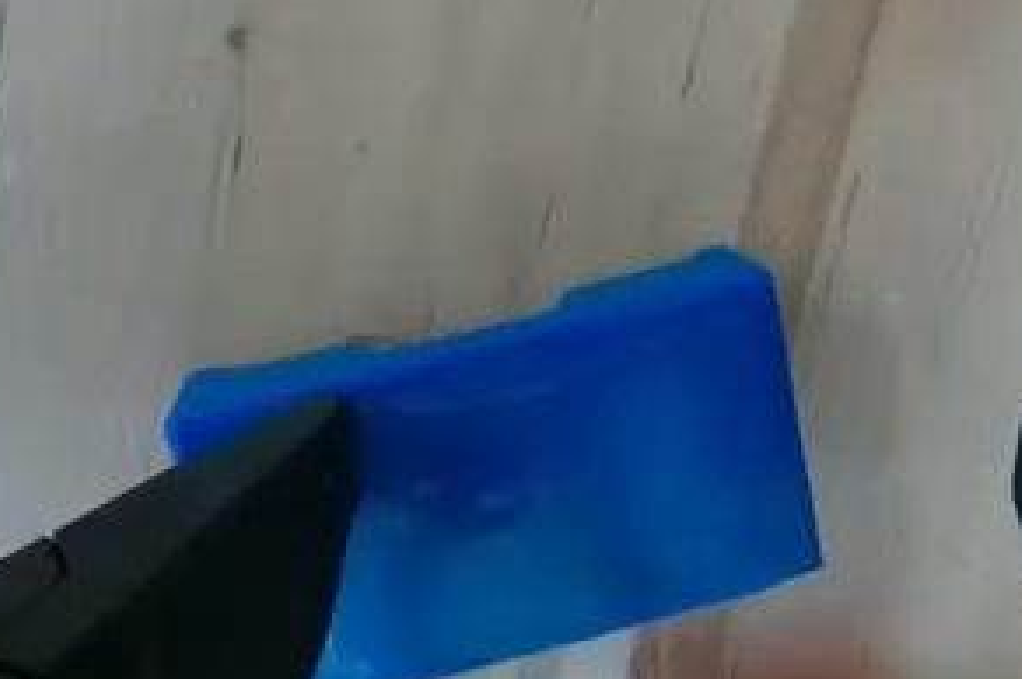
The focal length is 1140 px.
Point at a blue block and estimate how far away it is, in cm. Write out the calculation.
Position in the image: (498, 474)
Endpoints: (464, 332), (541, 652)
Size in the image = sqrt((541 - 464)**2 + (652 - 332)**2) = 329 px
Physical size ~ 3.3 cm
Depth = focal length * physical size / size in the image = 1140 * 3.3 / 329 = 11.4 cm
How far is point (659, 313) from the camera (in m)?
0.106
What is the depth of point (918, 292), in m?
0.124
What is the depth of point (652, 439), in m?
0.108
